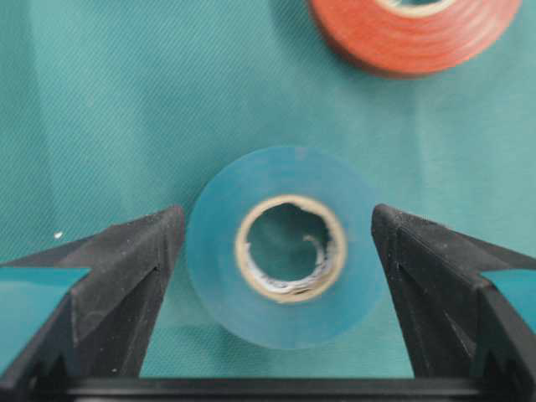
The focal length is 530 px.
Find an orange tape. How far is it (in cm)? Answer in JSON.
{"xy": [414, 37], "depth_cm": 18.0}
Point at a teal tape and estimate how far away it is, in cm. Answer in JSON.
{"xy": [286, 247], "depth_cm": 20.0}
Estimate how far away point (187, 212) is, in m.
0.200
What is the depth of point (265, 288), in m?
0.184
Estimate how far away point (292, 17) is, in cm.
19.7
